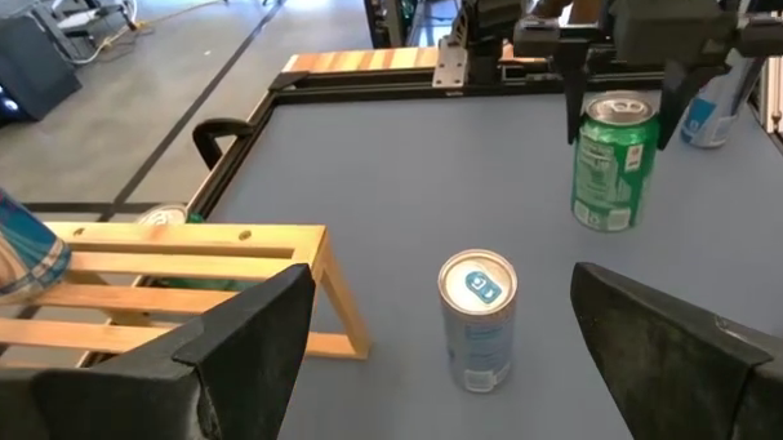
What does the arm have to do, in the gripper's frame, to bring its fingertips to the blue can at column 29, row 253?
251 mm to the left, 60 mm down, 142 mm forward
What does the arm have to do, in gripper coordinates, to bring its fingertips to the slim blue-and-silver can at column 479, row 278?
41 mm to the right, 84 mm down, 157 mm forward
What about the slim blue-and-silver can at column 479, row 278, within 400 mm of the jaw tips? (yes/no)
Yes
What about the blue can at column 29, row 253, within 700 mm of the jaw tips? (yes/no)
Yes
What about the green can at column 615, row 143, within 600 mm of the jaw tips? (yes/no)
Yes
